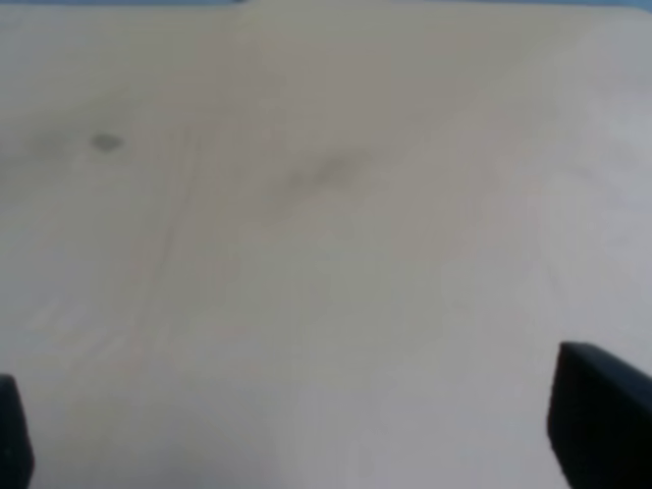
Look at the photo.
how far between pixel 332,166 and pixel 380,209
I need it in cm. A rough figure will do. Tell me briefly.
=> roughly 6 cm
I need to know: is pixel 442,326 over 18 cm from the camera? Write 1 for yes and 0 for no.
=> 1
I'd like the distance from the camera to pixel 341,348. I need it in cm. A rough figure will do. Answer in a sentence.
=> It's roughly 41 cm from the lens.
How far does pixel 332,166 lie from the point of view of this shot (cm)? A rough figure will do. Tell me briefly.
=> 50 cm or so.
